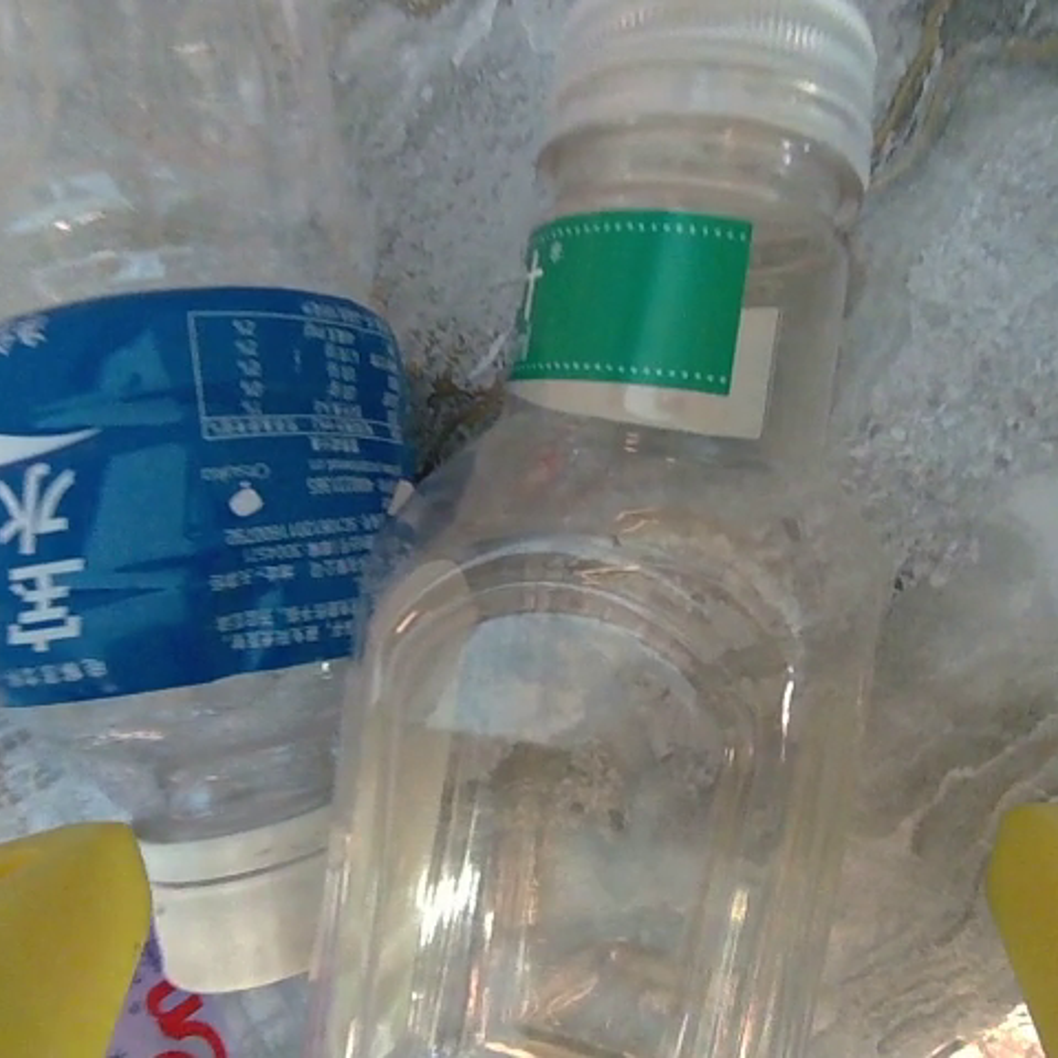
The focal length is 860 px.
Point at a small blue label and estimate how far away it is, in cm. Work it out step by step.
Location: (181, 461)
Opposite edges: (158, 293), (209, 680)
Size in pixels = √((209 − 158)² + (680 − 293)²) = 390 px
Physical size ≈ 4.5 cm
Distance from the camera = focal length × physical size ÷ size in pixels = 860 × 4.5 ÷ 390 = 9.9 cm
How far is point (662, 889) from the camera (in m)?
0.139
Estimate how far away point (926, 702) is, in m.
0.127
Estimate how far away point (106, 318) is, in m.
0.099
